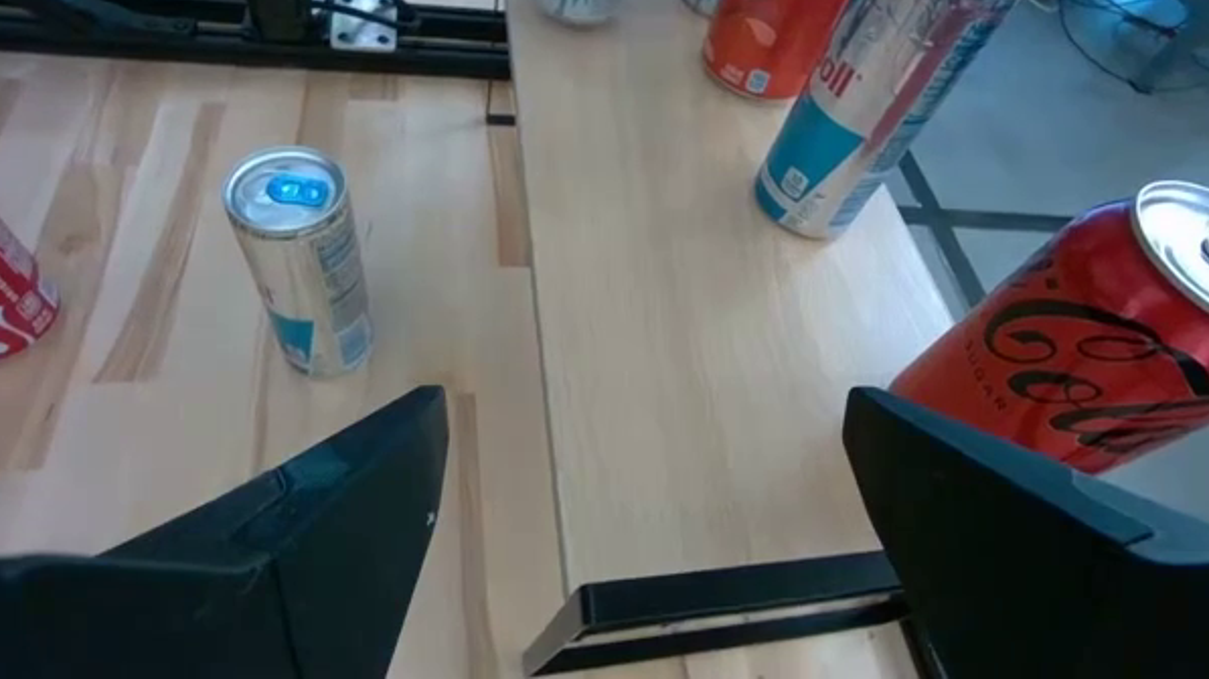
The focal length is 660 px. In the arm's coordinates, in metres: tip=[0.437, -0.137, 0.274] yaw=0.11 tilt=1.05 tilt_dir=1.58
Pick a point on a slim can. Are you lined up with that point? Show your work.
Slim can: pixel (288, 205)
Where the gripper would land if lowered vertically: (580, 588)
Offset right in the image ≈ -0.131 m
Offset up in the image ≈ 0.163 m
Image right, in the arm's axes = (cos(yaw), sin(yaw)) = (cos(0.11), sin(0.11)) = (0.994, 0.110)
Image up, in the arm's axes = (-sin(yaw), cos(yaw)) = (-0.110, 0.994)
Move = offset right × image right + offset up × image up = -0.131 × (0.994, 0.110) + 0.163 × (-0.110, 0.994) = (-0.148, 0.148) m
Target = tip + move = (0.437, -0.137) + (-0.148, 0.148) = (0.289, 0.011) m
Distance to move = √((-0.148)² + 0.148²) = 0.209 m
Lined up (within 0.02 m)? 0.209 ≥ 0.02, so no
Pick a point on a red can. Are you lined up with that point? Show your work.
Red can: pixel (1094, 361)
Where the gripper would land if lowered vertically: (580, 588)
Offset right in the image ≈ 0.130 m
Offset up in the image ≈ 0.046 m
Image right, in the arm's axes = (cos(yaw), sin(yaw)) = (cos(0.11), sin(0.11)) = (0.994, 0.110)
Image up, in the arm's axes = (-sin(yaw), cos(yaw)) = (-0.110, 0.994)
Move = offset right × image right + offset up × image up = 0.130 × (0.994, 0.110) + 0.046 × (-0.110, 0.994) = (0.124, 0.060) m
Target = tip + move = (0.437, -0.137) + (0.124, 0.060) = (0.561, -0.077) m
Distance to move = √(0.124² + 0.060²) = 0.138 m
Lined up (within 0.02 m)? 0.138 ≥ 0.02, so no
